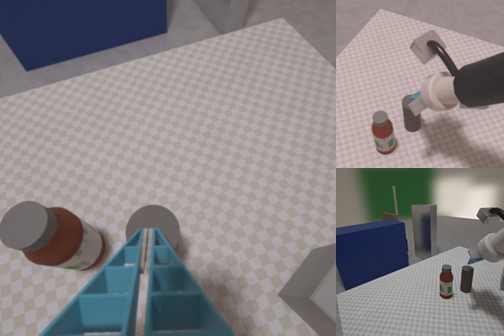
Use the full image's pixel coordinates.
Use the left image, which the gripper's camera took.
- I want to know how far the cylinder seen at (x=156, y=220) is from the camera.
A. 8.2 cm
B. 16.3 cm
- B
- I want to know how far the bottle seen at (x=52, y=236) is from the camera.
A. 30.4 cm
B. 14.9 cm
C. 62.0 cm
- B
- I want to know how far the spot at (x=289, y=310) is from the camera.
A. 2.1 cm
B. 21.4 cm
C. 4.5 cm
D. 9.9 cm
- B
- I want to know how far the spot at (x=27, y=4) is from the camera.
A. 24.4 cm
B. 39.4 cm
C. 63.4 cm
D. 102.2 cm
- D
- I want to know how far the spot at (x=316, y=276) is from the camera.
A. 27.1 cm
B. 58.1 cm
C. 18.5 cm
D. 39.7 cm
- C
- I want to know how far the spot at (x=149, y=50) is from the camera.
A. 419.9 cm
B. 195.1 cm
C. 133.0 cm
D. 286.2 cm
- C
